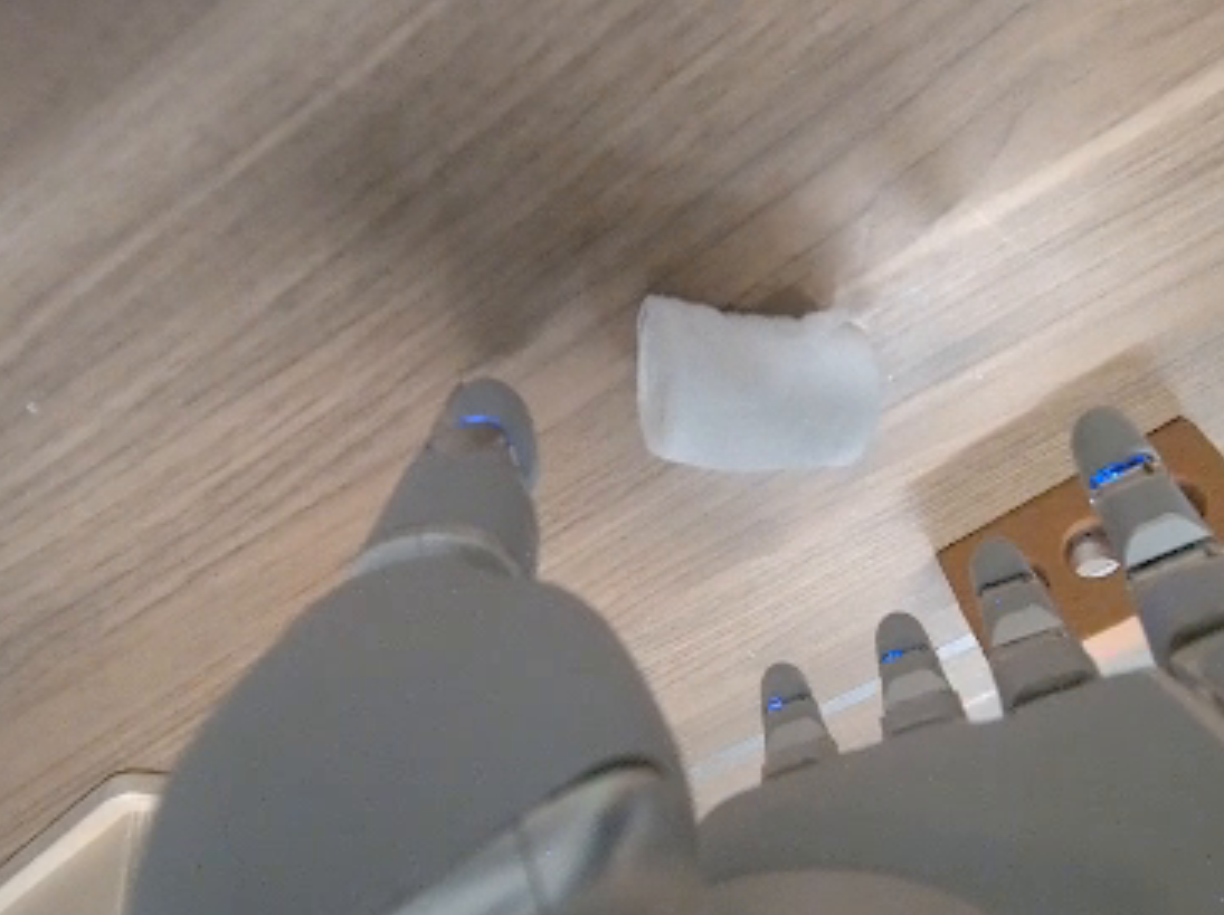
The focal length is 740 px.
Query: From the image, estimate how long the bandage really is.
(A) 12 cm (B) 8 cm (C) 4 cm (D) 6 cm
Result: (D) 6 cm
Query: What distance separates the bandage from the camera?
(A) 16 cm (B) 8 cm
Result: (A) 16 cm
